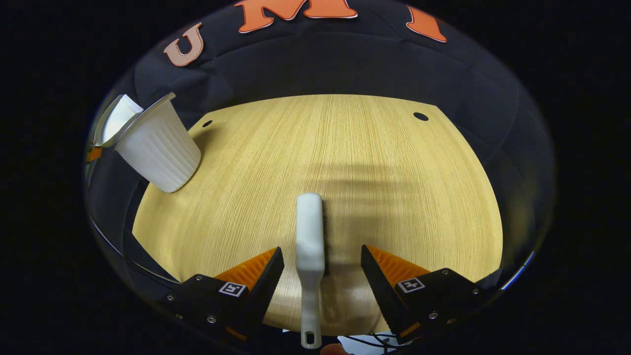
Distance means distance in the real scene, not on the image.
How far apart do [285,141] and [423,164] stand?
346 mm

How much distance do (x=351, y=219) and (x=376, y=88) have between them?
0.53 m

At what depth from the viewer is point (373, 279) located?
0.10 metres

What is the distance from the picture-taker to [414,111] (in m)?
0.44

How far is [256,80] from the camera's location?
0.46 m

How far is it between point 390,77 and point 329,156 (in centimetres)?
42.9

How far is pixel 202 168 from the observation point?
365mm

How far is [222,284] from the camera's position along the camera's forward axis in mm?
65

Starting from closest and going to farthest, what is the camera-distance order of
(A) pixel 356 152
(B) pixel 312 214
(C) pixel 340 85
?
1. (B) pixel 312 214
2. (A) pixel 356 152
3. (C) pixel 340 85

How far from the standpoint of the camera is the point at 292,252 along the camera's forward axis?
23.1cm

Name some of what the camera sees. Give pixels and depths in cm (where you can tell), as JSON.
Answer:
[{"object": "bin", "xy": [160, 148]}, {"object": "table", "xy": [394, 162], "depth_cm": 31.5}, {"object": "dustpan", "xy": [111, 121]}, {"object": "broom", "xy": [309, 246], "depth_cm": 18.8}]

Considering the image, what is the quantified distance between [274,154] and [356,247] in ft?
0.94

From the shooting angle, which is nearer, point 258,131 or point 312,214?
point 312,214

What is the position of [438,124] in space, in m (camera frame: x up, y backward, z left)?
(0.225, -0.392, -0.429)

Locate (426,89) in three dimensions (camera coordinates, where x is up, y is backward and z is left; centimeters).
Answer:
(39.9, -39.0, -42.0)

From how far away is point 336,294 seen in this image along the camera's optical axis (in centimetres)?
18.2

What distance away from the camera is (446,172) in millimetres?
285

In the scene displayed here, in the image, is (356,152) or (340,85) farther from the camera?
(340,85)
